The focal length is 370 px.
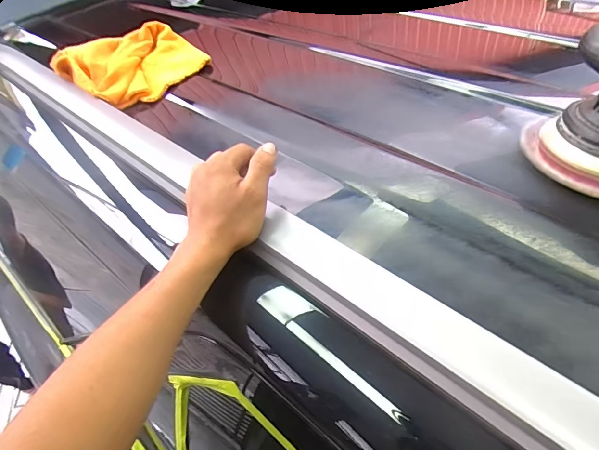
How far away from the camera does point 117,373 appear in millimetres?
267

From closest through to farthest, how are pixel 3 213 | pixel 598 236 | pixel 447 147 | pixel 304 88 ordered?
pixel 598 236 < pixel 447 147 < pixel 304 88 < pixel 3 213

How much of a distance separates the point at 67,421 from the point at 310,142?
377 mm

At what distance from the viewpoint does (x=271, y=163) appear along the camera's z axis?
0.358 meters

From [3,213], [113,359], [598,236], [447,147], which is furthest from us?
[3,213]

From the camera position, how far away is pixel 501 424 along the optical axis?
0.904 ft

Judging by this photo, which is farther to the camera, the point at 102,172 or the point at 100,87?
the point at 102,172

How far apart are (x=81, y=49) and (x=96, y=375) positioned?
61.9 cm

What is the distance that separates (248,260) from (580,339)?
0.304 meters

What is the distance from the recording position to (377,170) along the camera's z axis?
438 mm

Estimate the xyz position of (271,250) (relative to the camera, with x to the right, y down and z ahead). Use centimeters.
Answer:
(-2.8, 2.5, 36.5)

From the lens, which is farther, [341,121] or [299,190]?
[341,121]

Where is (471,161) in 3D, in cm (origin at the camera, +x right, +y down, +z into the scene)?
(20.4, -7.5, 44.0)

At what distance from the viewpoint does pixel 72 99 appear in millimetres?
639

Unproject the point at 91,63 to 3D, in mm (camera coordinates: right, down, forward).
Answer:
(-364, -281, 648)

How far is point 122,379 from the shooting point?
0.268 m

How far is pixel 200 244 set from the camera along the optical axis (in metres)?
0.339

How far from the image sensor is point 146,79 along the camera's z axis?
63.7 centimetres

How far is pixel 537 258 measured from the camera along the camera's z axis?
0.340 meters

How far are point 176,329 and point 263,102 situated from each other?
38.0 centimetres

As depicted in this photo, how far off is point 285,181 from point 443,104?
25.2 cm

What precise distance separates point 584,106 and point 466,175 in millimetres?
131
